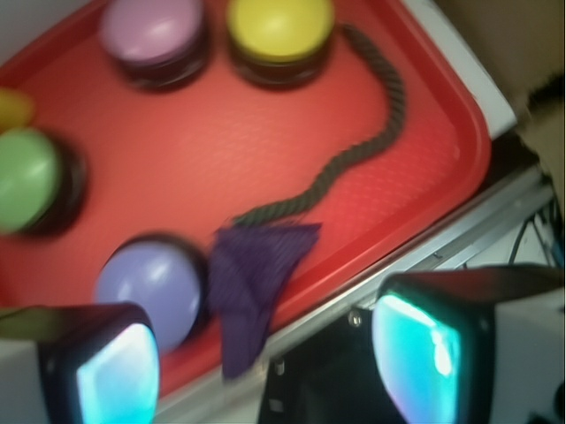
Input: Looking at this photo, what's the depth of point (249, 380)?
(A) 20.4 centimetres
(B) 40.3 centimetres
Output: (A) 20.4 centimetres
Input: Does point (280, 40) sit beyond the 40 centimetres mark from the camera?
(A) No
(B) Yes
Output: (A) No
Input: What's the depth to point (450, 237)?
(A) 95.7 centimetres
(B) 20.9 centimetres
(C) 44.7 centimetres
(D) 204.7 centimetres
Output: (B) 20.9 centimetres
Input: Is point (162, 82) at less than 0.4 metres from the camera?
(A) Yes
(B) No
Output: (A) Yes
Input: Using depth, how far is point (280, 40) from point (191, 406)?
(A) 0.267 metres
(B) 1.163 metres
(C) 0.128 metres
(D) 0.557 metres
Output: (A) 0.267 metres
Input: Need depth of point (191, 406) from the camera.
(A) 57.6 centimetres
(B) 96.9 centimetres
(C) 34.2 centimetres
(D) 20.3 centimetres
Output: (D) 20.3 centimetres
